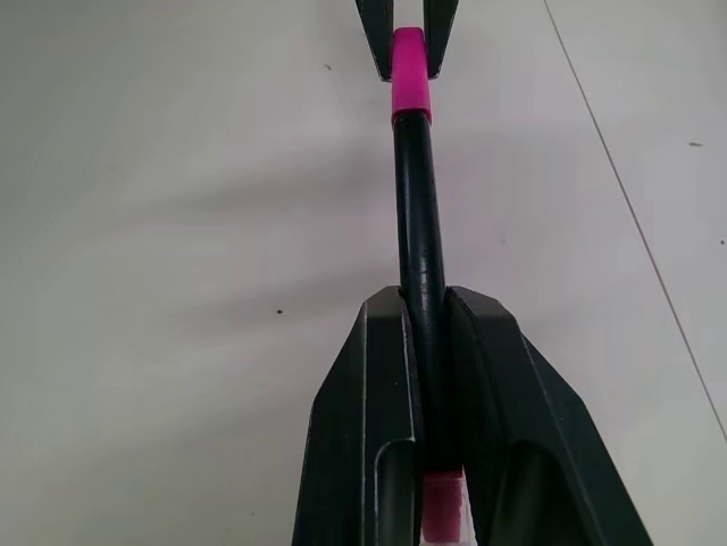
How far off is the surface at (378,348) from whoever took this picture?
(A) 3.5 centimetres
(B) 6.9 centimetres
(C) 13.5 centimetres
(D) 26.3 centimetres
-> B
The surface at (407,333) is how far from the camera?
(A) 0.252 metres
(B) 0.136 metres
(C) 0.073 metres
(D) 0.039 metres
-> C
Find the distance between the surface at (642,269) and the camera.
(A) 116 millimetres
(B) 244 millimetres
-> B
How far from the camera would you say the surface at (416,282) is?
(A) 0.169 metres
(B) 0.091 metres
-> B
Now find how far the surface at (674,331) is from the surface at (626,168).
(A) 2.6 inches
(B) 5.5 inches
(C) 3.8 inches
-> C
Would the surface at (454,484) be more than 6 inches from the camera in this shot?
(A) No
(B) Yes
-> A
